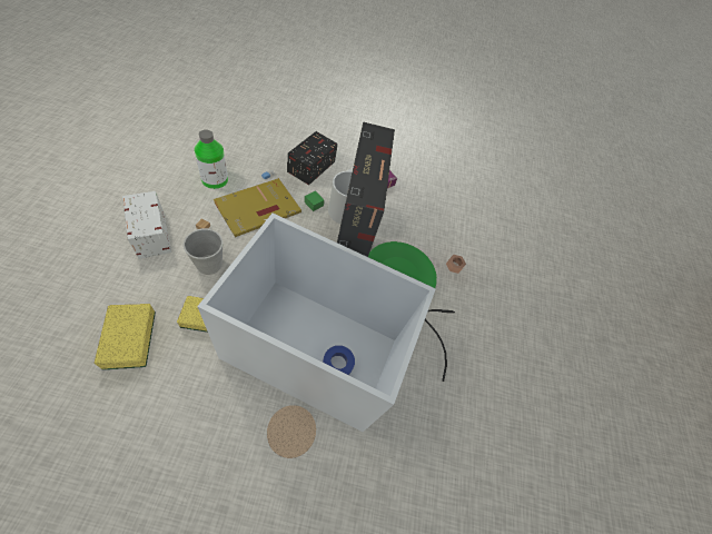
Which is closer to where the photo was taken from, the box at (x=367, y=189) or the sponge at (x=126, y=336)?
box
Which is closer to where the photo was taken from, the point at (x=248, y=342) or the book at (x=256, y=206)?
point at (x=248, y=342)
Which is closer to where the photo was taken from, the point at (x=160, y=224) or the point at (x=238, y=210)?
point at (x=160, y=224)
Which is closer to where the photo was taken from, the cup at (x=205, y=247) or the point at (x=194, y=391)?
point at (x=194, y=391)
